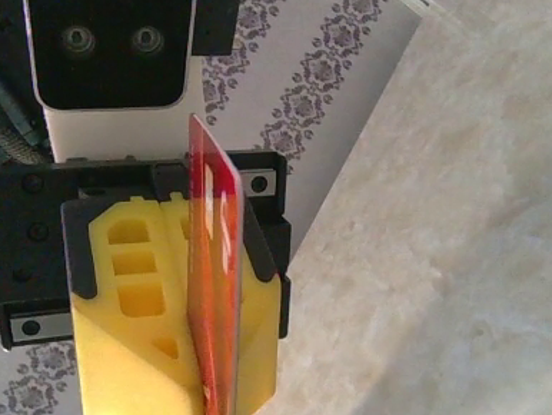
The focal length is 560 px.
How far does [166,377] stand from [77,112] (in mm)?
91

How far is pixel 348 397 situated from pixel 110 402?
397 mm

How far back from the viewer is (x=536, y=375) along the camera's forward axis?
34.4 cm

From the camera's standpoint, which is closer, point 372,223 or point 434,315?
point 434,315

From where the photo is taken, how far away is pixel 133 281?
12.8 centimetres

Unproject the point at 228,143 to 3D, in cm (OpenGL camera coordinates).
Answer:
(-6.9, 8.8, -79.6)

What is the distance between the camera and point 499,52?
0.588 meters

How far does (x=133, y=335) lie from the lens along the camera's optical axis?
0.381 ft

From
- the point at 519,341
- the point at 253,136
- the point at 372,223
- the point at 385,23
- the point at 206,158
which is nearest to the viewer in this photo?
the point at 206,158

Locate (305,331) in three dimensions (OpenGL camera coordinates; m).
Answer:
(0.031, -0.135, -0.612)

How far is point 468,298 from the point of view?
431 mm

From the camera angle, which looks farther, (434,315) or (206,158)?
(434,315)

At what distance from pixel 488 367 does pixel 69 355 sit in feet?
1.785

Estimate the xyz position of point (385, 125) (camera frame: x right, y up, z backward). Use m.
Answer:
(0.135, 0.102, -0.729)

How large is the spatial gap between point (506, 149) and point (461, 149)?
6.2 centimetres

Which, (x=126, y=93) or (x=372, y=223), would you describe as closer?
(x=126, y=93)

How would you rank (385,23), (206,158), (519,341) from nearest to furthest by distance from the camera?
(206,158)
(519,341)
(385,23)

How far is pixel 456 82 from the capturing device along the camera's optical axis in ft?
2.067

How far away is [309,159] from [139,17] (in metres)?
0.691

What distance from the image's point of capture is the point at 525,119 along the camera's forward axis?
493mm

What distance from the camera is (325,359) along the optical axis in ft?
1.800

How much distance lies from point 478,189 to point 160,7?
40.1 cm

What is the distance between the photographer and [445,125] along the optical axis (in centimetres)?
60.1
